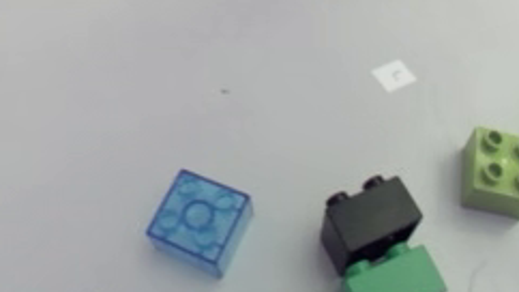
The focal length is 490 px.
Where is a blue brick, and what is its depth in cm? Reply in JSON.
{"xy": [202, 222], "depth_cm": 18.6}
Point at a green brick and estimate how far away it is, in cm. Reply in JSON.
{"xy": [391, 288], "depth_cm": 15.8}
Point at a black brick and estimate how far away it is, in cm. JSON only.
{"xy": [369, 222], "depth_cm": 16.8}
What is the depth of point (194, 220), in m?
0.187
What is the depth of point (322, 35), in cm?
24.7
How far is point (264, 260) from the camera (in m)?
0.197
